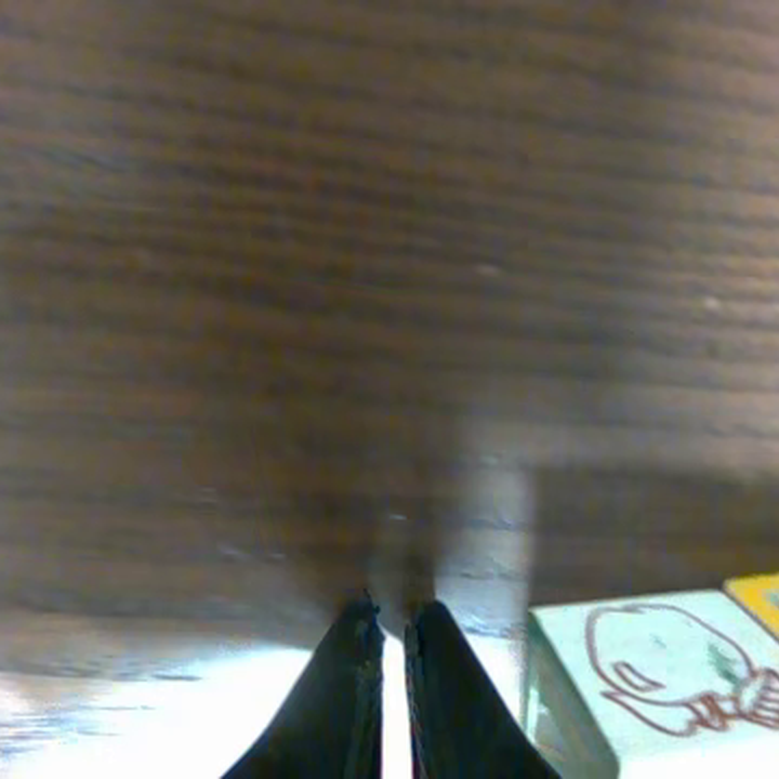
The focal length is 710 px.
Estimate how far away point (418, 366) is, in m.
0.09
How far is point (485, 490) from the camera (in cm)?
9.6
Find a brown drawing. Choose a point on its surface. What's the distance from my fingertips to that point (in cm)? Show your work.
Where the fingertips would meet: at (385, 640), depth ≈ 9.5 cm
Brown drawing: at (684, 680), depth ≈ 8.6 cm
Forward = object depth - fingertip depth = 8.6 - 9.5 = -0.9 cm
Right of the fingertips ≈ 3.7 cm
Down from the fingertips ≈ 0.2 cm
Total distance = √(forward² + right² + down²) = √((-0.9)² + 3.7² + 0.2²) = 3.8 cm
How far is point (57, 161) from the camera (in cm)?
7.6
